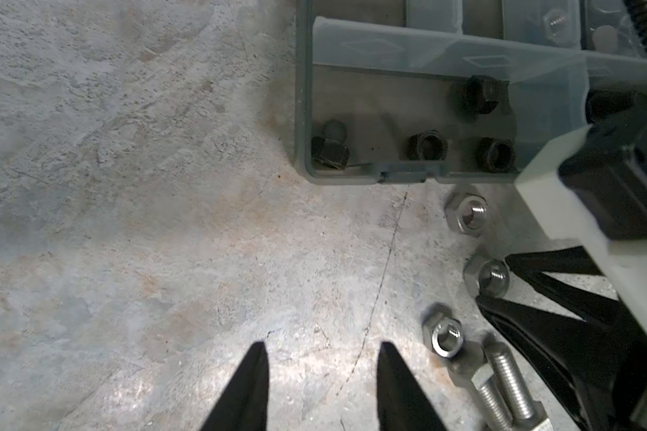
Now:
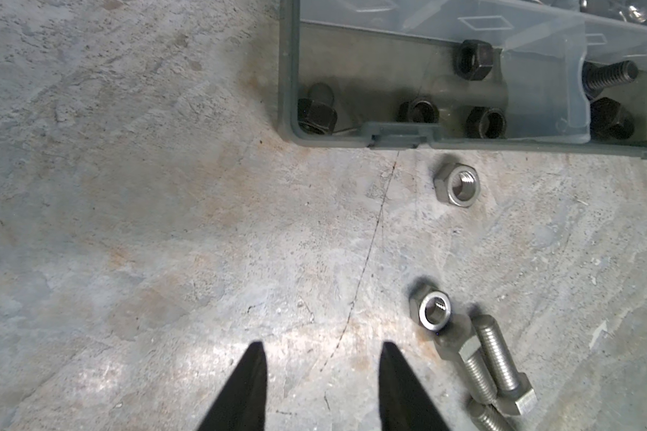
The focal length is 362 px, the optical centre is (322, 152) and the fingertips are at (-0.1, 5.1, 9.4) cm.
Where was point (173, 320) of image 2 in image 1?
[199, 344]
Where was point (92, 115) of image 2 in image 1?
[128, 155]
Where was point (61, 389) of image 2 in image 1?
[99, 406]
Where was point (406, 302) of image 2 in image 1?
[419, 329]
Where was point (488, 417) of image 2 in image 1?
out of view
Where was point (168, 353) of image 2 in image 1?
[194, 375]
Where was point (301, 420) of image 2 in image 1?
out of view
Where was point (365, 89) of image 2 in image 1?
[376, 125]
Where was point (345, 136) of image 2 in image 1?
[356, 173]
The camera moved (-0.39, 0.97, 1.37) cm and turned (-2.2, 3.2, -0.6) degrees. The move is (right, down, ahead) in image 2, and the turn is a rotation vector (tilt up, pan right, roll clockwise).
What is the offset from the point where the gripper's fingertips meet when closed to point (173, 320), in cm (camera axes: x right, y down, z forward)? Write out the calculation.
Same point in image 1: (199, 344)
Lens distortion: small
Corrected for the turn = (199, 344) rotated by (2.2, -3.2, 0.6) degrees = (177, 329)
Disparity in y = 329 - 320 = 9 px, too small to triangulate
Depth ≈ 17.6 cm
Right of the camera ≈ -7.3 cm
Down from the camera ≈ 7.6 cm
Offset = (right, down, depth) - fingertips = (-7.3, 7.6, 17.6) - (-0.1, 5.1, 9.4) = (-7.2, 2.5, 8.2) cm
Would closing now pinch that exact spot? no
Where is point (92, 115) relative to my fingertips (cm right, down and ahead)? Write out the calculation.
Same point in image 1: (128, 155)
Lens distortion: small, but non-square pixels can throw off triangulation
Depth ≈ 16.9 cm
Right of the camera = (x - centre x) * depth / focal length = (92 - 322) * 16.9 / 362 = -10.7 cm
Down from the camera = (y - centre y) * depth / focal length = (115 - 152) * 16.9 / 362 = -1.7 cm
Offset = (right, down, depth) - fingertips = (-10.7, -1.7, 16.9) - (-0.1, 5.1, 9.4) = (-10.6, -6.8, 7.5) cm
Would closing now pinch that exact spot? no
